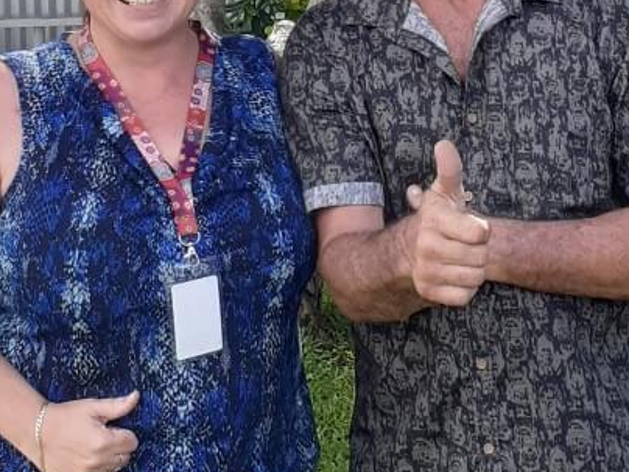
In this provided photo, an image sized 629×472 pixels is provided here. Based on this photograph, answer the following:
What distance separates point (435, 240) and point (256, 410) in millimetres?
389

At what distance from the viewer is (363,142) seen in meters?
2.22

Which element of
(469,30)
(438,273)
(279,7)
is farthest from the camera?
(279,7)

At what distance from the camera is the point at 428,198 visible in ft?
6.43

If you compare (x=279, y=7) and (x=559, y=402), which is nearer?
(x=559, y=402)

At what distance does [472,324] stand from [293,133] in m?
0.38

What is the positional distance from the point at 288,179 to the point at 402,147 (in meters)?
0.19

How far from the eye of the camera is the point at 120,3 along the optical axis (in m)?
2.10

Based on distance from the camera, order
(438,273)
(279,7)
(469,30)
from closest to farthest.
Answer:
(438,273) < (469,30) < (279,7)

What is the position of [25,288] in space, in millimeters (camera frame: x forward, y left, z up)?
(2055, 379, -69)

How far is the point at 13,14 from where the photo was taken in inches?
372

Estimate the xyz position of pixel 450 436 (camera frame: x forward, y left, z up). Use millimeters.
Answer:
(2263, -200, -295)

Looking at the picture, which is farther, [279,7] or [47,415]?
[279,7]

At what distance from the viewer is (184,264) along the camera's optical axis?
2.06 m

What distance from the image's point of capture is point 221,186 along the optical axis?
6.92ft

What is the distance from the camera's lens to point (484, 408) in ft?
7.36

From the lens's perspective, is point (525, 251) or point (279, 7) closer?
point (525, 251)

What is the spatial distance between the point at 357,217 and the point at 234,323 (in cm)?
23

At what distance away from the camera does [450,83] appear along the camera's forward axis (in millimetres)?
2255

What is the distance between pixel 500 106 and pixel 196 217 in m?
0.49

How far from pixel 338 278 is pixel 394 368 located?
238 mm

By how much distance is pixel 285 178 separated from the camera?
2184mm

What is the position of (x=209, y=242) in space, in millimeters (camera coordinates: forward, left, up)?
(2078, 140, -8)
